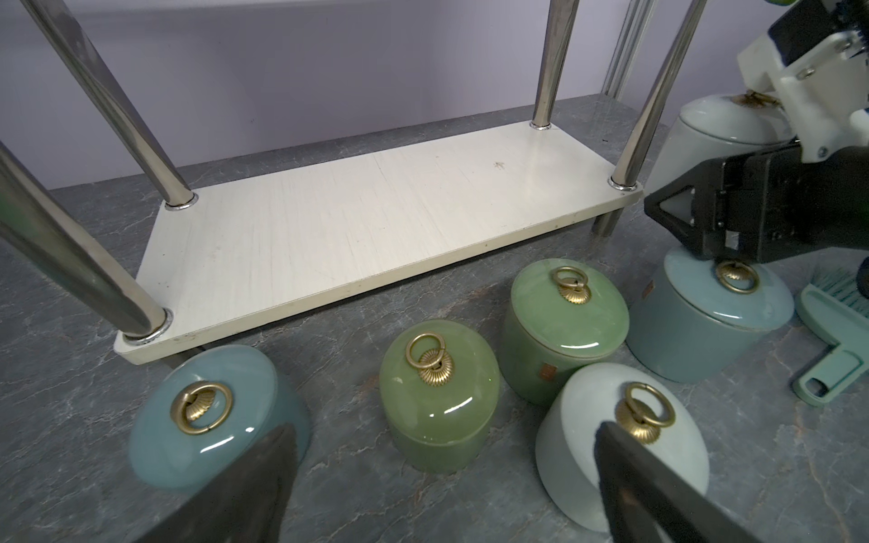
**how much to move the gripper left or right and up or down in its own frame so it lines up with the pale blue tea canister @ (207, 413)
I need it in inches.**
5 inches to the left, then 2 inches down.

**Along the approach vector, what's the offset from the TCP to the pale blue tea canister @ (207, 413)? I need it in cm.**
5 centimetres.

